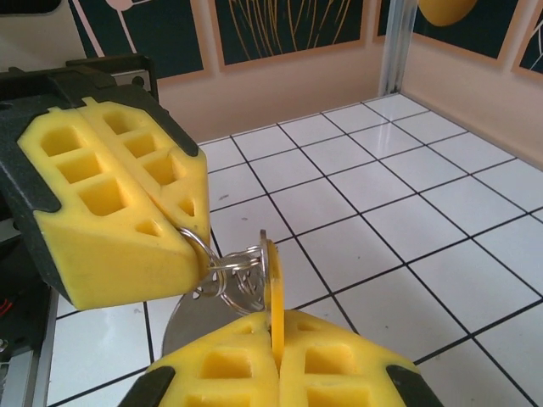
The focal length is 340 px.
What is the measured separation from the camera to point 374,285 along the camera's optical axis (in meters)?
0.381

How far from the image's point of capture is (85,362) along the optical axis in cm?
33.7

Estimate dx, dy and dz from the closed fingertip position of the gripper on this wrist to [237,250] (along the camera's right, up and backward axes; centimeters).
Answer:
(-4.5, -2.2, -34.4)

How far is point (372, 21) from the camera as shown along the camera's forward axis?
2.345 feet

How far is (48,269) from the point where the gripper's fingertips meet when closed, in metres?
0.067

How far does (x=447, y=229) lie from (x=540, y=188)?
0.573 ft

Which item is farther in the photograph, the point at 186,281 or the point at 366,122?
the point at 366,122

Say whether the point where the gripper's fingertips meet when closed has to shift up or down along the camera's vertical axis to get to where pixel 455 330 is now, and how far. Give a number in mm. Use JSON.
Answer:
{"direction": "down", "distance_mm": 89}

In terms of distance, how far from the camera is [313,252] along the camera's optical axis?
0.425 m

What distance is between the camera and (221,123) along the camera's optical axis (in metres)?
0.713

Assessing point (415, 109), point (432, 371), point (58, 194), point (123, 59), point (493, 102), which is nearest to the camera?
point (58, 194)

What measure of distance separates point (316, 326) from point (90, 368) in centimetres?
34.4

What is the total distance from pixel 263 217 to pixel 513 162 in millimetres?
414

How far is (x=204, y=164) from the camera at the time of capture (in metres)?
0.106

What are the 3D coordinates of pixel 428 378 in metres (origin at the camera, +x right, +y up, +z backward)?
(0.144, -0.156, -0.302)

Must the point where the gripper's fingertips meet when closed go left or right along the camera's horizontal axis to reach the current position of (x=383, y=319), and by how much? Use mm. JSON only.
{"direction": "right", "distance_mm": 115}

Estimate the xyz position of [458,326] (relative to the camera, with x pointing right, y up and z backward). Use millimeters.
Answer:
(190, -121, -336)

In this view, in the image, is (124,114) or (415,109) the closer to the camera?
(124,114)

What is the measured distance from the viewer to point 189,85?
25.68 inches

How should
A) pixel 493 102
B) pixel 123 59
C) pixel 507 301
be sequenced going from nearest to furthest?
pixel 123 59 < pixel 507 301 < pixel 493 102

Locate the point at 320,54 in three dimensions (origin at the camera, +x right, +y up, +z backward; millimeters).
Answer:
(105, 327, -716)

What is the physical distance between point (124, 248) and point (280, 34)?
68.1cm

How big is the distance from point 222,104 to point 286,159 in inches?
8.28

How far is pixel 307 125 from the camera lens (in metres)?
0.674

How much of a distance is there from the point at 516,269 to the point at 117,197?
0.441 m

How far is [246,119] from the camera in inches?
28.71

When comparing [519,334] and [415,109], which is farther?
[415,109]
